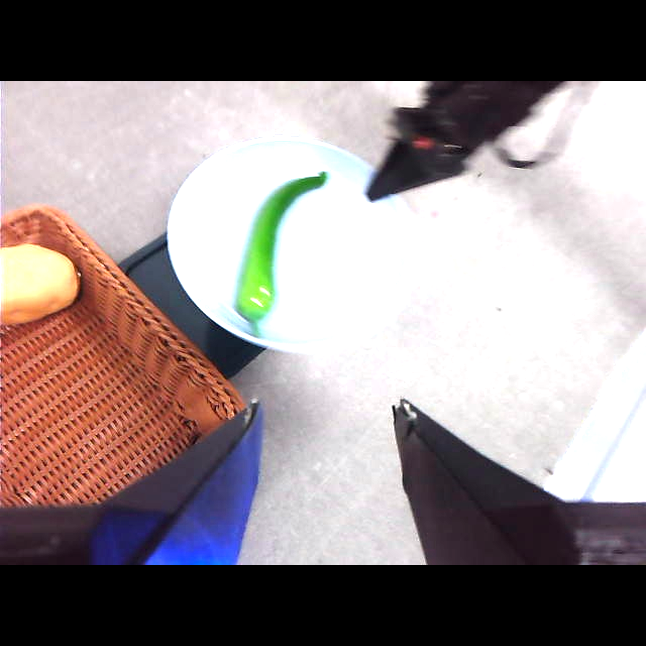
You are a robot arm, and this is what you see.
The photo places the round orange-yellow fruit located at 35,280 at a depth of 0.381 meters.
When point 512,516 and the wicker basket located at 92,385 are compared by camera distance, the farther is the wicker basket located at 92,385.
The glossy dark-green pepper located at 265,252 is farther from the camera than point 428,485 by 0.231 meters.
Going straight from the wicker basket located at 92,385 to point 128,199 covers 0.221 meters.
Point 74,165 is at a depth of 0.523 meters.
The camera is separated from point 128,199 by 0.508 meters.
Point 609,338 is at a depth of 0.477 meters.
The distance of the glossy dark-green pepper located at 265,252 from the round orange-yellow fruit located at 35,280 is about 0.203 meters.
